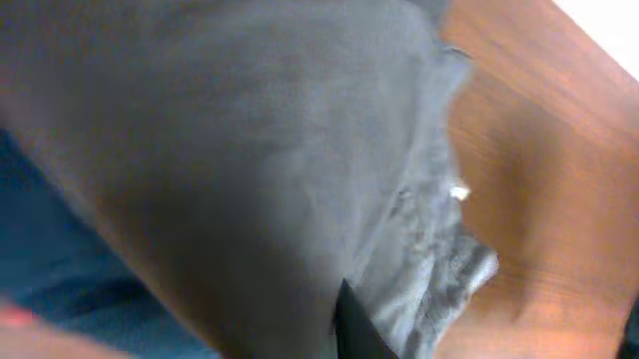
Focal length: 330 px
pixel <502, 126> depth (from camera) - 42.2 cm.
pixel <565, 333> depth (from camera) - 56.8 cm.
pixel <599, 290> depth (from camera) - 60.7 cm.
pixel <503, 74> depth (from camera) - 41.1 cm.
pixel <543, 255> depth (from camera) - 50.5 cm.
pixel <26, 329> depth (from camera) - 21.5 cm.
